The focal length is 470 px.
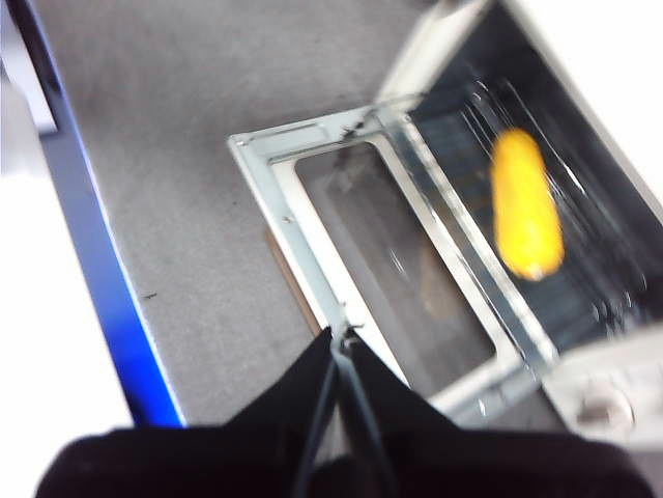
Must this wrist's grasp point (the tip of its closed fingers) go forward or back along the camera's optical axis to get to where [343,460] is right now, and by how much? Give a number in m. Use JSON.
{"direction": "forward", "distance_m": 0.049}

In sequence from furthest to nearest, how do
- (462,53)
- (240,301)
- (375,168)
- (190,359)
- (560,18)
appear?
1. (375,168)
2. (462,53)
3. (240,301)
4. (190,359)
5. (560,18)

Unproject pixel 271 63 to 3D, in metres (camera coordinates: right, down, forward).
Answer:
(-0.068, -0.183, 0.467)

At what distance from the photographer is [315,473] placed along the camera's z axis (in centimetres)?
8.8

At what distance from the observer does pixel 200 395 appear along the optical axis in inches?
12.94

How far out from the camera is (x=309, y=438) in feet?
0.255

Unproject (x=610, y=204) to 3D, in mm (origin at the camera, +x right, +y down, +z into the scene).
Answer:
(245, -39, 425)

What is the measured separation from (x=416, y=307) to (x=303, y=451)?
1.161 feet

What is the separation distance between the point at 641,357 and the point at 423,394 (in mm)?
159

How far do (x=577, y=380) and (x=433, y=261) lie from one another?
0.153 m

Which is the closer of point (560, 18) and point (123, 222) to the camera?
point (560, 18)

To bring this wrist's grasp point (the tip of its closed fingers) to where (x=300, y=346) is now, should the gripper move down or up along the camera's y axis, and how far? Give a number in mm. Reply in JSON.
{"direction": "down", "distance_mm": 52}

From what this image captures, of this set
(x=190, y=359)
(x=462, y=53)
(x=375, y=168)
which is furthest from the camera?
(x=375, y=168)

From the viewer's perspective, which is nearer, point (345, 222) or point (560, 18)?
point (560, 18)

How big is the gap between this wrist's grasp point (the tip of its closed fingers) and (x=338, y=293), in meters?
0.217

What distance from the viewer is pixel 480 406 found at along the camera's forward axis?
15.40 inches

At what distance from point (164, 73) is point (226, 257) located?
181 millimetres

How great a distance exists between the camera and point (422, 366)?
1.303 ft

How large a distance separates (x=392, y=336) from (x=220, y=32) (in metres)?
0.333

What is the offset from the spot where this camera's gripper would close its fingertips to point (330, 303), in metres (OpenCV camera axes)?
(-0.006, 0.015, 0.209)

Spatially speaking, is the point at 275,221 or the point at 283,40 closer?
the point at 275,221

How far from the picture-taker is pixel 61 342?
0.308 meters

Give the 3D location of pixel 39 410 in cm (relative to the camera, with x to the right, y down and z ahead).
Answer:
(-18.5, 10.1, 28.9)

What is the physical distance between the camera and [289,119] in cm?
44.9

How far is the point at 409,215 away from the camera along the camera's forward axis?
0.455 meters

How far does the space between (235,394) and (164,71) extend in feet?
0.943

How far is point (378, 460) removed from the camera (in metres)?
0.075
